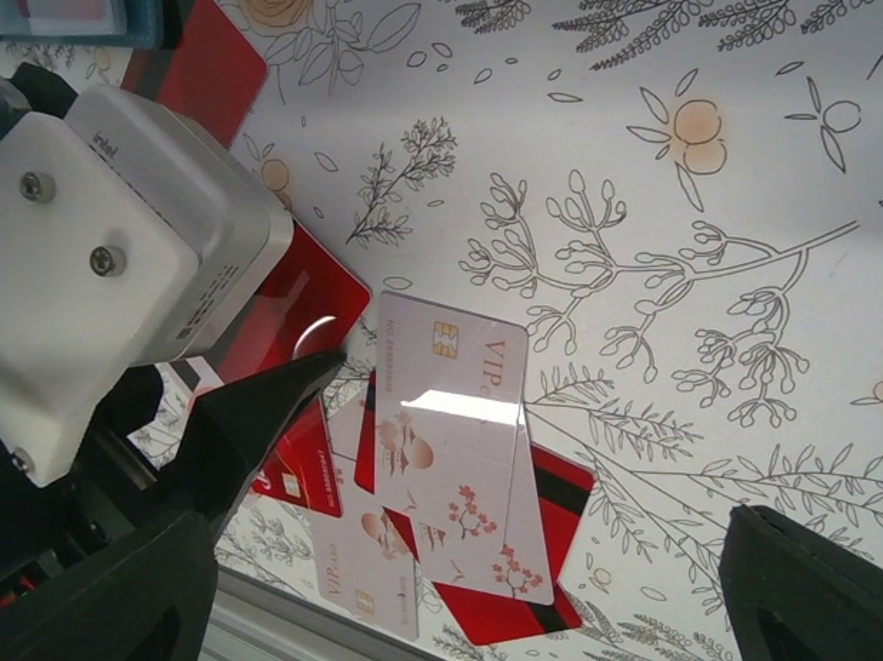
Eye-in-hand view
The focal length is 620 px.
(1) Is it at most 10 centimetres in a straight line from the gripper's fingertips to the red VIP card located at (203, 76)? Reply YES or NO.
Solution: NO
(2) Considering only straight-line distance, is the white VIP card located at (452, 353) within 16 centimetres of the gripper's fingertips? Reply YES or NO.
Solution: YES
